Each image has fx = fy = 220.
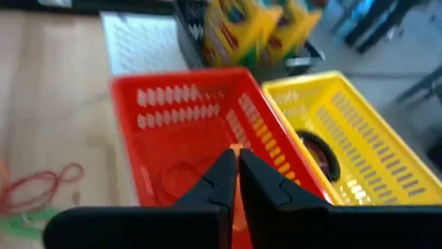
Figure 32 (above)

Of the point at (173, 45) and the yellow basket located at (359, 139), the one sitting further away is the point at (173, 45).
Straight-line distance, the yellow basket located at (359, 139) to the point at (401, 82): 122.7 in.
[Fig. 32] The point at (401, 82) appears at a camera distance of 102.1 in.
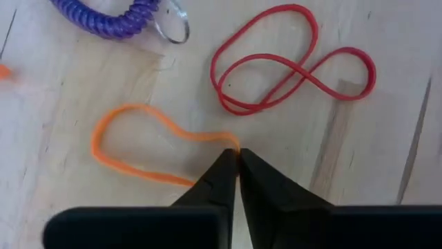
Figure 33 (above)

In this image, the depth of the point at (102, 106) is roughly 4.3 in.
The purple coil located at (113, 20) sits 3.9 in from the camera.
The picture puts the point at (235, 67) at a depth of 4.3 in.
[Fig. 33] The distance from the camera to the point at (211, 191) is 2.6 in.
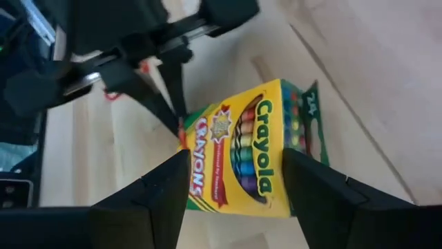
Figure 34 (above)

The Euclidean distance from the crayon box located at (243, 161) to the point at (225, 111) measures 1.3 in.
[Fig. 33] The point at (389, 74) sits 4.3 in from the camera.
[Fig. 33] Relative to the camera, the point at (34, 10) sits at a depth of 4.4 in.
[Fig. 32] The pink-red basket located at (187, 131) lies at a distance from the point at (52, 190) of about 7.7 in.
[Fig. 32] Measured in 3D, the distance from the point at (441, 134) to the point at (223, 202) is 121.2 in.
